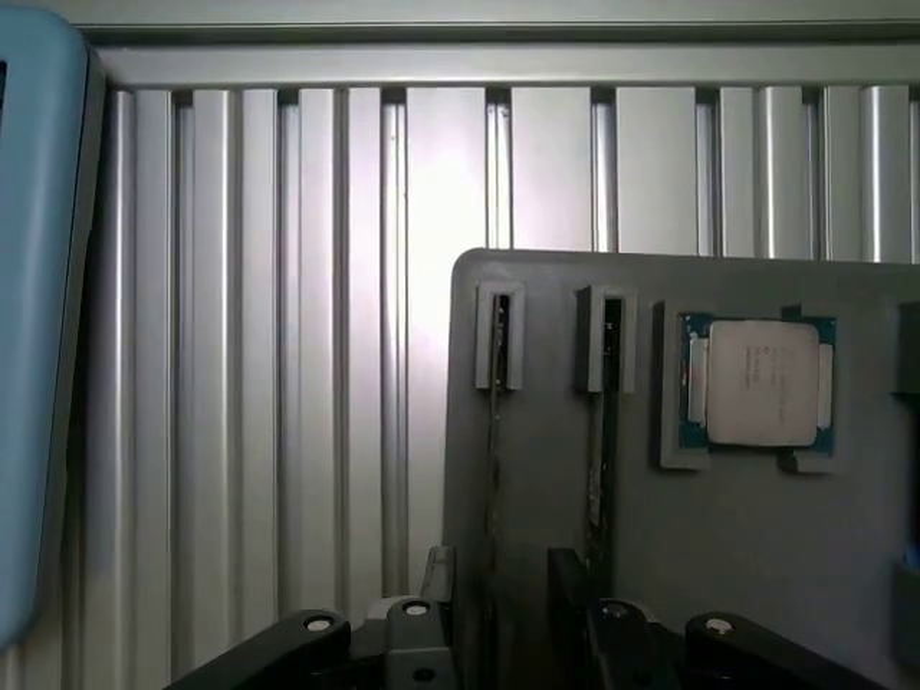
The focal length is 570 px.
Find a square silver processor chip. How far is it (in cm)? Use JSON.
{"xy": [765, 362], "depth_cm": 18.9}
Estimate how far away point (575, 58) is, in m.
0.214
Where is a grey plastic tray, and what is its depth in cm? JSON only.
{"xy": [791, 549], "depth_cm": 20.2}
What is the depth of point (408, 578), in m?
0.211
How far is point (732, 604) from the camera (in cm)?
20.2
